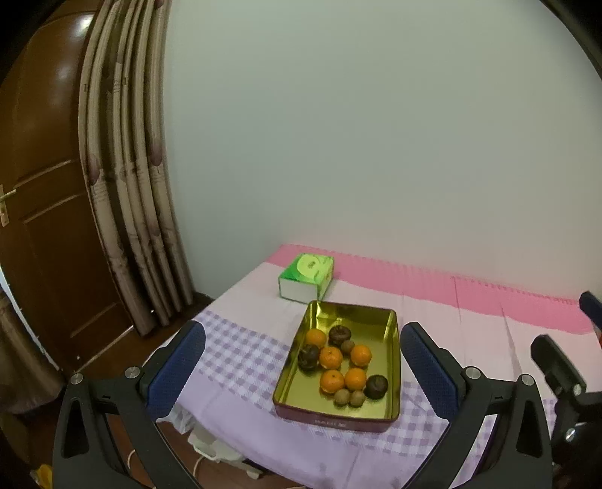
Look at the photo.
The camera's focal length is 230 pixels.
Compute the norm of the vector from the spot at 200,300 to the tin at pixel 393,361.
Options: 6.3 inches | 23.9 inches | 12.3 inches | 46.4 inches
46.4 inches

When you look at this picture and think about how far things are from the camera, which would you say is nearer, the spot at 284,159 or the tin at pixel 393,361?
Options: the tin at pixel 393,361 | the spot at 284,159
the tin at pixel 393,361

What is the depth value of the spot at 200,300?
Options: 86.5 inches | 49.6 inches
49.6 inches

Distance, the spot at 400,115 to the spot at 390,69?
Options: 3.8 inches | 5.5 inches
5.5 inches

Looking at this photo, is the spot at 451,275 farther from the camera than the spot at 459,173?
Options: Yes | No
Yes

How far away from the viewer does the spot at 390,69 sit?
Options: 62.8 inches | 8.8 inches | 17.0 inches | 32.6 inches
17.0 inches

